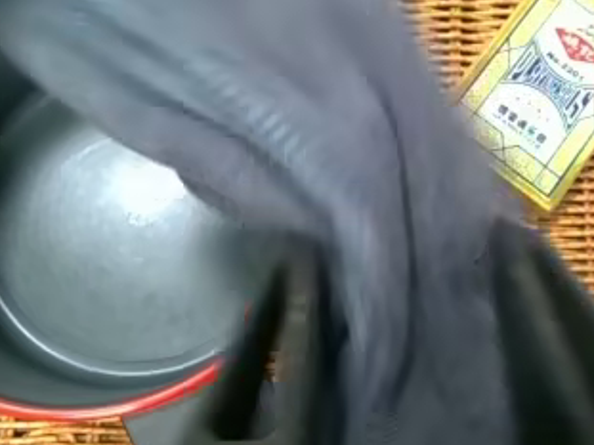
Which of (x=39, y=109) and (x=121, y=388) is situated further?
(x=39, y=109)

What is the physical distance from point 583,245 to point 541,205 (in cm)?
3.2

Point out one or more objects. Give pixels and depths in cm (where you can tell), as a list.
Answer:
- red pot (42, 249): 24.5 cm
- towel (367, 211)

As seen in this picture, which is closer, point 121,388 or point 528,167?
point 121,388

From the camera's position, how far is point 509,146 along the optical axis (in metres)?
0.242

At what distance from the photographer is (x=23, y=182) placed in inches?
9.84

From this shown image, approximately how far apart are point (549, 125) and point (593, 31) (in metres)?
0.047

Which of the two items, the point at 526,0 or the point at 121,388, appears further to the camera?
the point at 526,0

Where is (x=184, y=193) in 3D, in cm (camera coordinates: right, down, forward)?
(-4.3, -1.1, 25.0)

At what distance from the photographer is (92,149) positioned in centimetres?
25.3

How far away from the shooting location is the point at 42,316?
0.787 feet

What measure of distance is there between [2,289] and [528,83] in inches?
8.67

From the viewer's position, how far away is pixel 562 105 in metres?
0.247

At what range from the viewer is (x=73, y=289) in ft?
0.795

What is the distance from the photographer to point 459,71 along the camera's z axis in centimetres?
27.3

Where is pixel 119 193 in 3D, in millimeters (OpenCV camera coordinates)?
(-68, -11, 250)

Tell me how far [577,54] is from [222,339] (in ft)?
0.608

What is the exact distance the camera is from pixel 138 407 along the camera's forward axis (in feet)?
0.564
